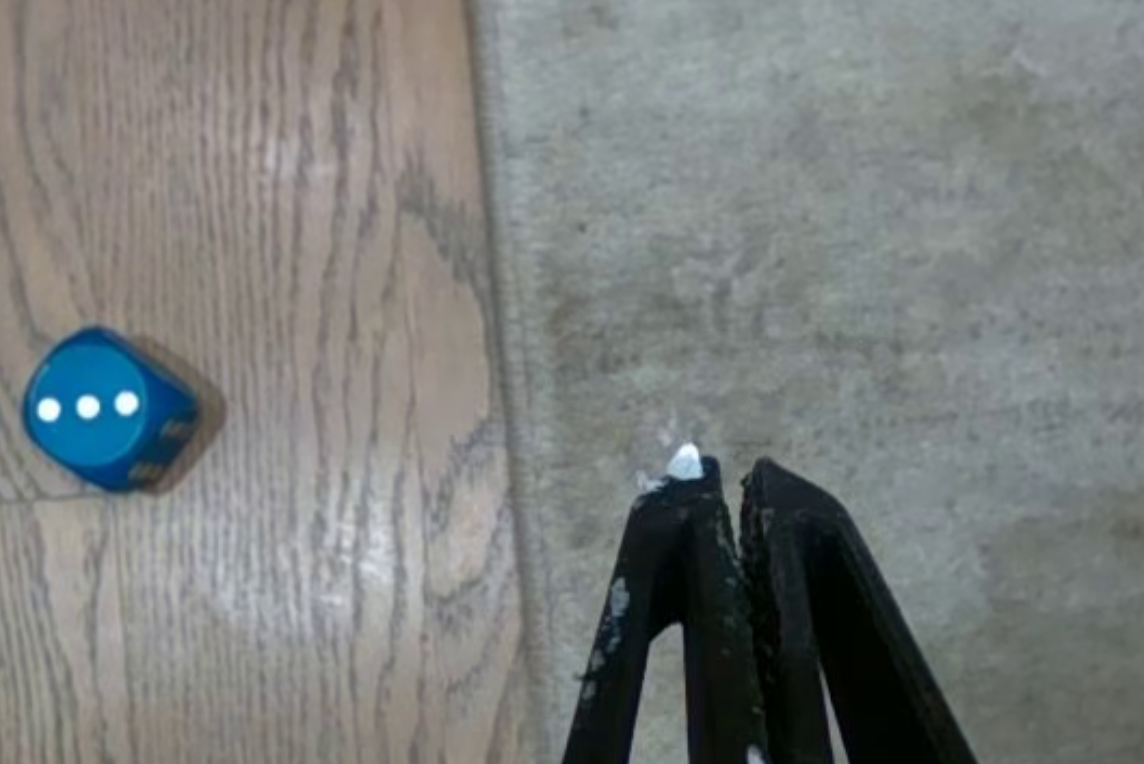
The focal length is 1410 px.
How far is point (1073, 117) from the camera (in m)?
0.560
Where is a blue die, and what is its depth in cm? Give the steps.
Pixel: (107, 410)
Edges: (67, 466), (149, 357)
Apparent size = sqrt((149 - 67)**2 + (466 - 357)**2) = 136 px
True size ~ 5.1 cm
Distance from the camera = focal length * true size / apparent size = 1410 * 5.1 / 136 = 52.9 cm
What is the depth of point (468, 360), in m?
0.569
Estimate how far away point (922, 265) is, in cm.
56.2
